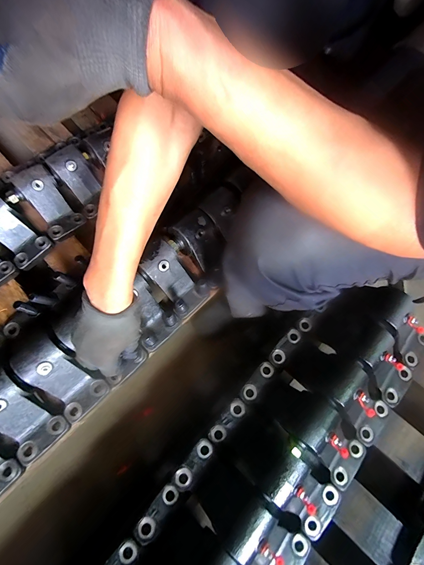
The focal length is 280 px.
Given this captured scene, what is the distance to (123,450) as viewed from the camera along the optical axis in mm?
570

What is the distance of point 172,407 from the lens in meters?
0.60

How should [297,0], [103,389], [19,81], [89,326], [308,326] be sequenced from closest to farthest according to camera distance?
1. [19,81]
2. [297,0]
3. [89,326]
4. [103,389]
5. [308,326]

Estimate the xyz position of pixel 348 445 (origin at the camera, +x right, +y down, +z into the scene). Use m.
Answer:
(0.230, 0.274, 0.476)

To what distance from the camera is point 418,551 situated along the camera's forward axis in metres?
0.44

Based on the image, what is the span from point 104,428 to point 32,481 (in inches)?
6.15

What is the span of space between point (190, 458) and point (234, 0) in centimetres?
57.3

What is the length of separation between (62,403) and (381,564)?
567 mm

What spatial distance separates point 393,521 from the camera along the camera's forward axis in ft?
1.52

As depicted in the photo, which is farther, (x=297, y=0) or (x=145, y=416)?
(x=145, y=416)

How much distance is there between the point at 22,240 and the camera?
558mm

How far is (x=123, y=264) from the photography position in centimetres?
34.5

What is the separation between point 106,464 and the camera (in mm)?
559

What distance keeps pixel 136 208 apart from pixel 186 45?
0.21 m

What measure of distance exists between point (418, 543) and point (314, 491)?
0.585 feet

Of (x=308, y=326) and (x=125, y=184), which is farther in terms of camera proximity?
(x=308, y=326)

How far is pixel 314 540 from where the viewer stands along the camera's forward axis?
1.419 ft

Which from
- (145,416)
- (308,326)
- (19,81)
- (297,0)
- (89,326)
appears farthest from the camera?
(145,416)

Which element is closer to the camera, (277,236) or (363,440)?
(277,236)

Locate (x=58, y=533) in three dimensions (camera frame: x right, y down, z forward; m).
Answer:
(-0.285, 0.466, 0.521)

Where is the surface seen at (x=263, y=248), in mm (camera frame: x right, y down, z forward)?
(47, -31, 251)

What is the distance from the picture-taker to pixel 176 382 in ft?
2.02

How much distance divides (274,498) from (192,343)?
320 millimetres
